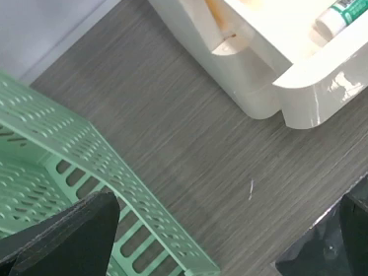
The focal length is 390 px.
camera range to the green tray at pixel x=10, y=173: 44 cm
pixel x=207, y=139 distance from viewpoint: 45 cm
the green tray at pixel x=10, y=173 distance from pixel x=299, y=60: 35 cm
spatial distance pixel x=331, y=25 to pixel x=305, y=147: 18 cm
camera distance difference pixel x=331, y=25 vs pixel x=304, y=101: 3 cm
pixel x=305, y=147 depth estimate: 41 cm
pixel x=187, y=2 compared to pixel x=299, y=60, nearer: pixel x=299, y=60
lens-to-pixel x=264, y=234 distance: 40 cm
